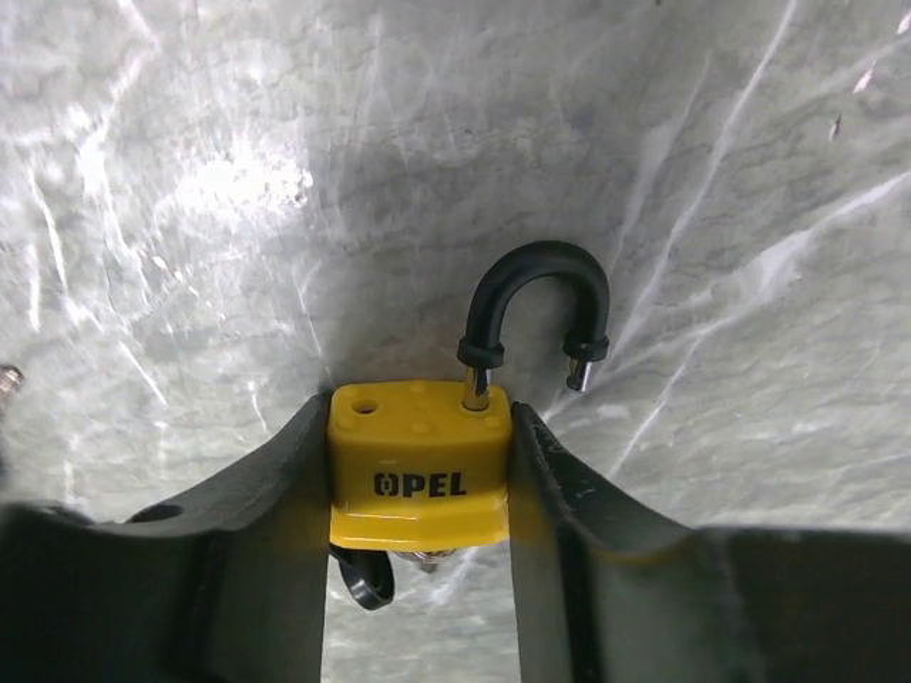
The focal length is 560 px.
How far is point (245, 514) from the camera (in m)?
0.074
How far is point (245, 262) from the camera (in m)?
0.125
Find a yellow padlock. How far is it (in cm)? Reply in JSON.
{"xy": [419, 461], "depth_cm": 12.8}
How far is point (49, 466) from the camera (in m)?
0.163
